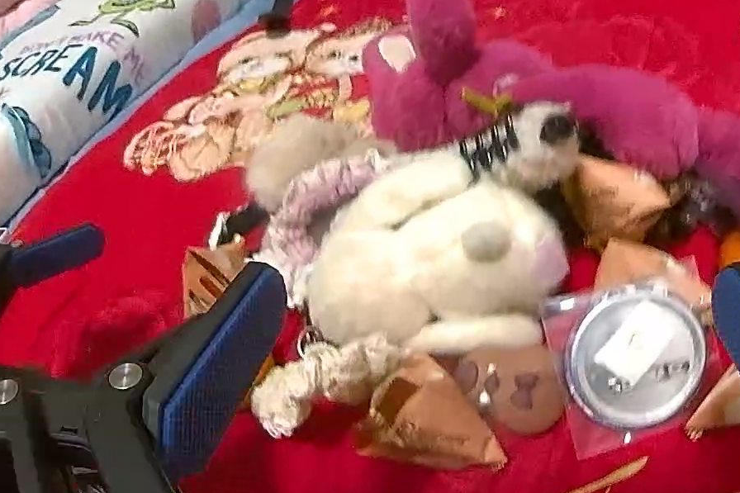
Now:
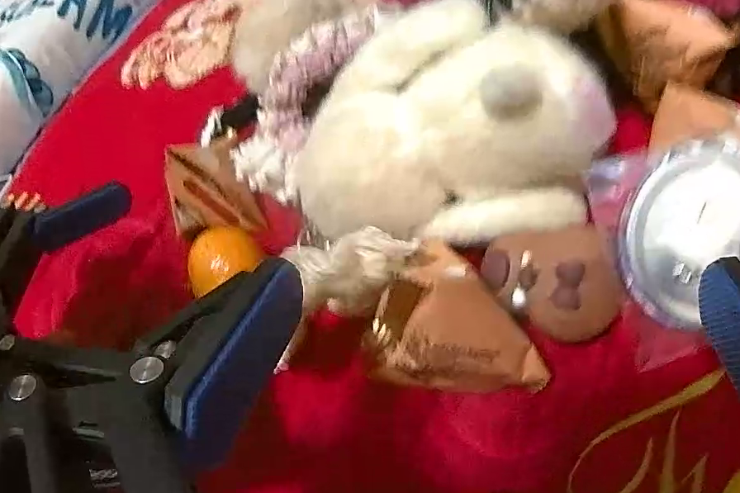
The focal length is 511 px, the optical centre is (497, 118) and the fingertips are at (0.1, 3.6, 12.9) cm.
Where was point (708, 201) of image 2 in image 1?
[637, 332]
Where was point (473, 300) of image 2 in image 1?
[450, 397]
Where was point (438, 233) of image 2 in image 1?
[421, 344]
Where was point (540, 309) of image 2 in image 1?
[501, 407]
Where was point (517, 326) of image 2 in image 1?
[482, 420]
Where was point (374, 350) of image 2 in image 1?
[370, 430]
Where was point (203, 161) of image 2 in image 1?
[218, 263]
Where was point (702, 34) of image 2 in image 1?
[645, 196]
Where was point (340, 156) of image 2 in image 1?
[347, 278]
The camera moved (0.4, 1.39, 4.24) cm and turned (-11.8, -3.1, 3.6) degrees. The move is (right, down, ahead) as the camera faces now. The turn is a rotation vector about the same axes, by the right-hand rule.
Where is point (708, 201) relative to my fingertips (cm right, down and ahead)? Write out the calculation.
In image 1: (637, 332)
Lens distortion: large, but it has little effect on this depth
Without the rotation = (637, 332) rotated by (11.8, 3.1, -3.6) degrees = (667, 210)
Disparity in x = 667 - 708 = -41 px
Pixels from centre = 667 - 497 = 170 px
Depth = (focal length * move right - pixels from centre * move ahead) / disparity = (511 * 0.4 - 170 * 4.24) / (-41) = (204.4 - 720.8) / (-41) = -516.4 / (-41) = 12.6 cm
Right of the camera: about 5.6 cm
Down from the camera: about 2.2 cm
Offset = (right, down, depth) - fingertips = (5.6, 2.2, 12.6) - (0.1, 3.6, 12.9) = (5.5, -1.4, -0.3) cm
If I closed now, would that point be between the fingertips? no
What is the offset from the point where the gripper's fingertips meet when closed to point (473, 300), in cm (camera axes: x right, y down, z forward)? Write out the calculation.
In image 1: (450, 397)
Lens distortion: too large to triangulate
Depth: about 12.1 cm
Right of the camera: about -0.6 cm
Down from the camera: about 4.5 cm
Offset = (right, down, depth) - fingertips = (-0.6, 4.5, 12.1) - (0.1, 3.6, 12.9) = (-0.7, 0.9, -0.8) cm
If I closed now, would that point be between the fingertips? yes
